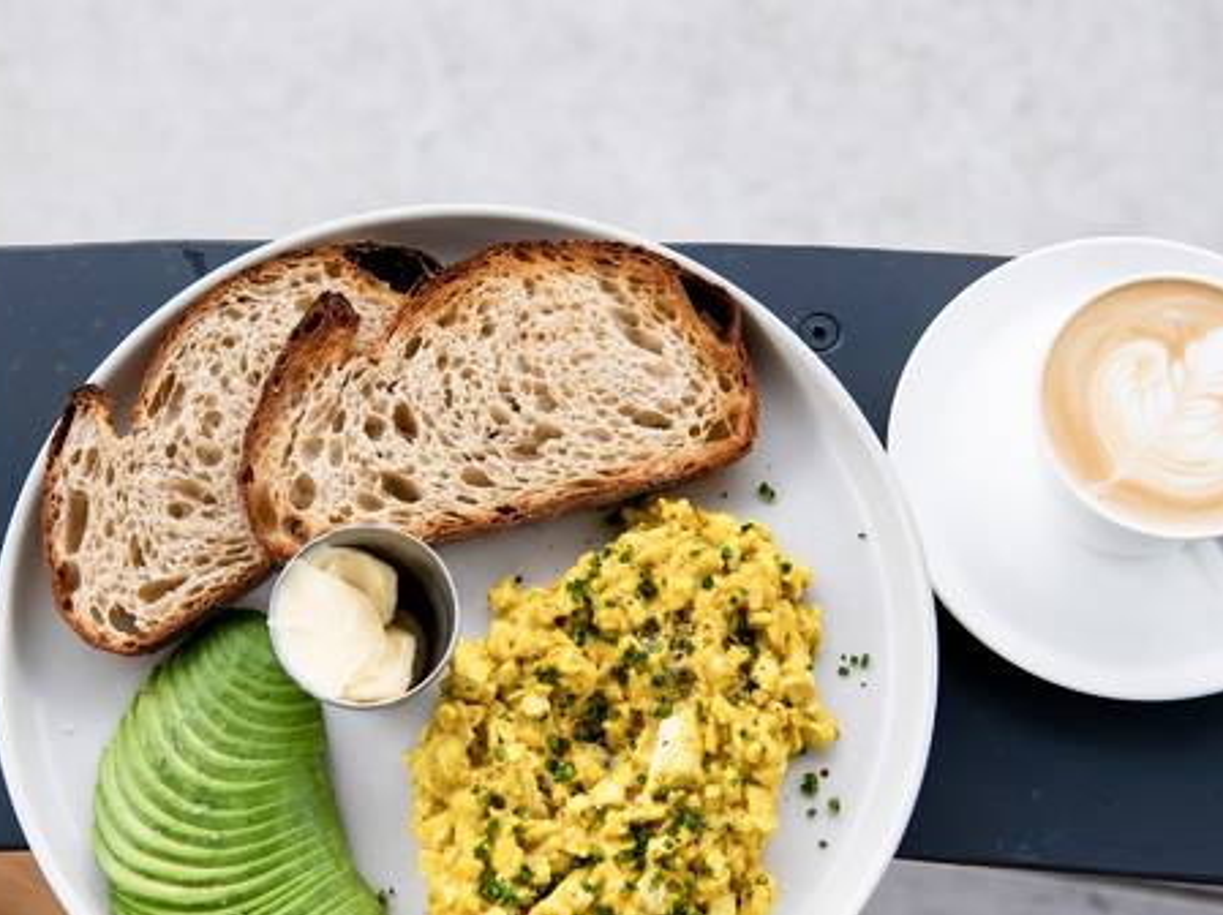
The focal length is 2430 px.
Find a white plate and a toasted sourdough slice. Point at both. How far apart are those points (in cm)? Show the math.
White plate: pixel (374, 772), depth ≈ 75.1 cm
Toasted sourdough slice: pixel (502, 398), depth ≈ 75.9 cm
Difference in the image plane ≈ 12.2 cm
Depth difference = 75.9 − 75.1 = 0.8 cm
Distance = √(difference in the image plane² + depth difference²) = √(12.2² + 0.8²) = 12.2 cm
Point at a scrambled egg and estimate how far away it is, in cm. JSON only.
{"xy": [611, 772], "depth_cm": 71.0}
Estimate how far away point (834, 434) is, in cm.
75.0
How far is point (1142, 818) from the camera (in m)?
0.77
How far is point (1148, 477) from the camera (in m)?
0.70
